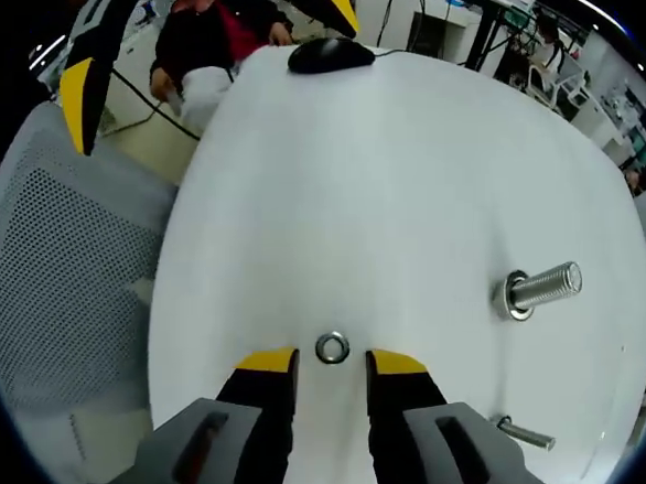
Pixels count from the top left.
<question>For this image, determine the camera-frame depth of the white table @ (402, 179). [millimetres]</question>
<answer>161 mm.</answer>
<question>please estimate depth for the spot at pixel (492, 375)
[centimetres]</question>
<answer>10.7 cm.</answer>
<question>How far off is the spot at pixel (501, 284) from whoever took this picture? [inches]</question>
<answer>4.8 in.</answer>
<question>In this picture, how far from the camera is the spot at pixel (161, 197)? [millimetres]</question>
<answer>158 mm.</answer>
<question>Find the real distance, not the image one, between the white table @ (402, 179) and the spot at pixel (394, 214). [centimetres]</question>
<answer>3.2 cm.</answer>
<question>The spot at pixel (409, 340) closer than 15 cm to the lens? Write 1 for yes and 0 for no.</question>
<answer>1</answer>
